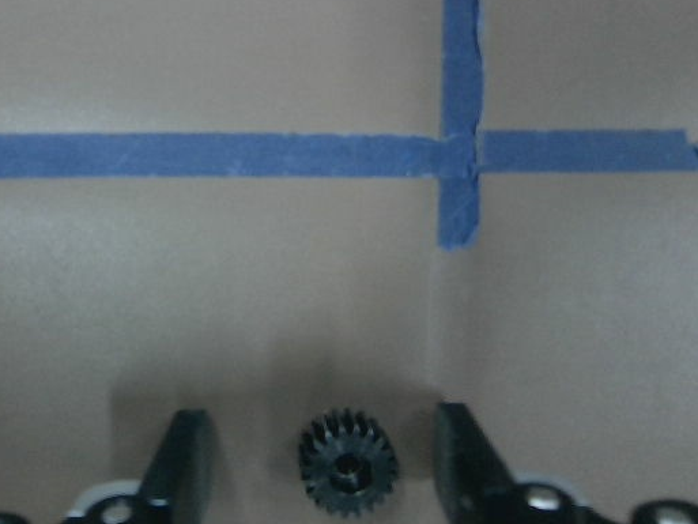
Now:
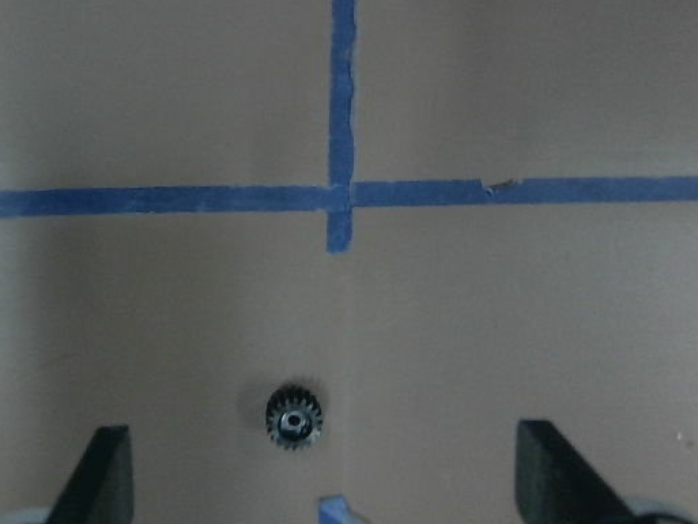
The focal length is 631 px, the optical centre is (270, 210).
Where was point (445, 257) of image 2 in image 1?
[628, 257]
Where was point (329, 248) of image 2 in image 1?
[443, 239]
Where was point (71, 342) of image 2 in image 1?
[15, 392]
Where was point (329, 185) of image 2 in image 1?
[444, 135]
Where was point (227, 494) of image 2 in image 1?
out of view
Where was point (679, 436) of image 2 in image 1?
out of view
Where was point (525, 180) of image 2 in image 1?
out of view
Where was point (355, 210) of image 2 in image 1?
[485, 176]
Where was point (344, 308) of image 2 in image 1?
[466, 339]
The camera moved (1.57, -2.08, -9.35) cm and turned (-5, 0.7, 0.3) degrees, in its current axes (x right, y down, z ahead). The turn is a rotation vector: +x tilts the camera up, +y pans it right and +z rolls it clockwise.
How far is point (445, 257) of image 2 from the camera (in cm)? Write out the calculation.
Same point in image 1: (628, 257)
Lens distortion: small
With the camera's turn undone = (628, 257) rotated by (5, -0.7, -0.3) degrees = (617, 200)
Disparity in x = 617 - 445 = 172 px
Pixels from centre = 617 - 270 = 347 px
Depth = (focal length * move right - pixels from centre * move ahead) / disparity = (631 * 1.57 - 347 * (-9.35)) / 172 = (990.67 - (-3244.45)) / 172 = 4235.12 / 172 = 24.6 cm
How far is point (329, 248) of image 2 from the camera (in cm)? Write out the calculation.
Same point in image 1: (443, 239)
Lens distortion: small
With the camera's turn undone = (443, 239) rotated by (5, -0.7, -0.3) degrees = (435, 183)
Disparity in x = 435 - 329 = 106 px
Pixels from centre = 435 - 270 = 165 px
Depth = (focal length * move right - pixels from centre * move ahead) / disparity = (631 * 1.57 - 165 * (-9.35)) / 106 = (990.67 - (-1542.75)) / 106 = 2533.42 / 106 = 23.9 cm
